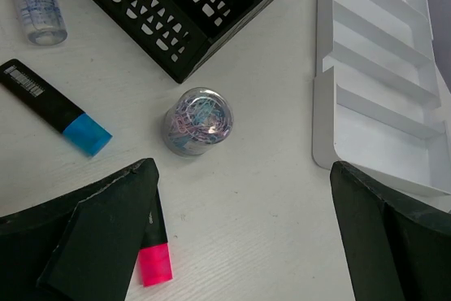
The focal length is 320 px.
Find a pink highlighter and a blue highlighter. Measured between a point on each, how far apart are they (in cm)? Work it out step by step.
Pink highlighter: pixel (154, 254), depth ≈ 27.9 cm
Blue highlighter: pixel (42, 98), depth ≈ 27.1 cm
Offset across the image ≈ 16.6 cm
Depth offset = 27.9 - 27.1 = 0.8 cm
Distance = √(offset across the image² + depth offset²) = √(16.6² + 0.8²) = 16.6 cm
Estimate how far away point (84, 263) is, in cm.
9.0
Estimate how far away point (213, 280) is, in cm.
31.4
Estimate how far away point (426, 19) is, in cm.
64.4
